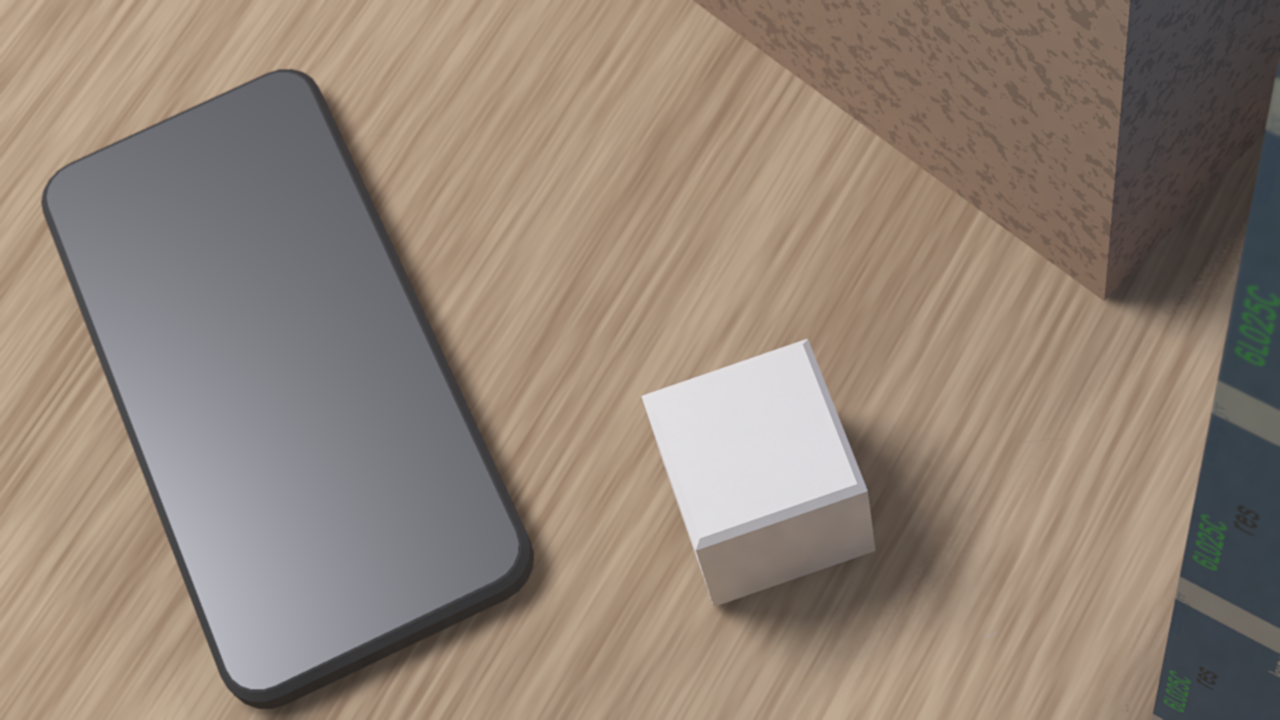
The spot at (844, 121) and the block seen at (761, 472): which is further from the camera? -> The spot at (844, 121)
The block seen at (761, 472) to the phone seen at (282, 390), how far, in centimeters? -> Approximately 11.3 cm
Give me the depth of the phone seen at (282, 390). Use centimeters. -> Approximately 49.8 cm
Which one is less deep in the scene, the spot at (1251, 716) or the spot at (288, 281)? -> The spot at (1251, 716)
